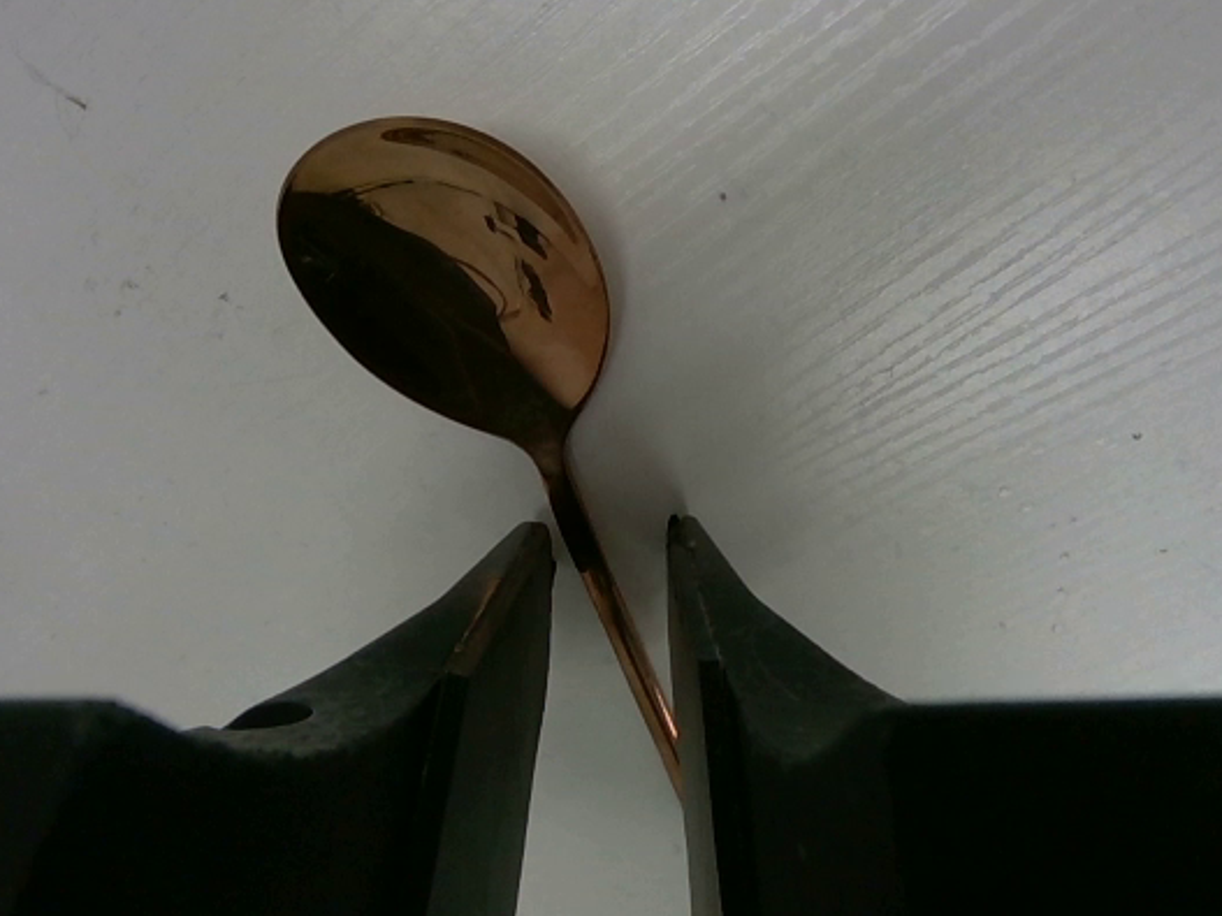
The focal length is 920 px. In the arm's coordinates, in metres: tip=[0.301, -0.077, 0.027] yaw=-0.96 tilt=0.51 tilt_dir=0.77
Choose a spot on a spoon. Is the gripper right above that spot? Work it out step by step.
Spoon: pixel (432, 246)
Where the gripper would land: (612, 517)
Error right in the picture ~ -0.022 m
Error up in the picture ~ 0.049 m
Picture right, in the arm's axes = (cos(yaw), sin(yaw)) = (cos(-0.96), sin(-0.96)) = (0.574, -0.819)
Picture up, in the arm's axes = (-sin(yaw), cos(yaw)) = (0.819, 0.574)
Move = error right * picture right + error up * picture up = -0.022 * (0.574, -0.819) + 0.049 * (0.819, 0.574) = (0.028, 0.046) m
New position = tip + move = (0.301, -0.077) + (0.028, 0.046) = (0.329, -0.031) m
Distance to move = sqrt(0.028**2 + 0.046**2) = 0.054 m
Lined up (within 0.02 m)? 0.054 >= 0.02, so no
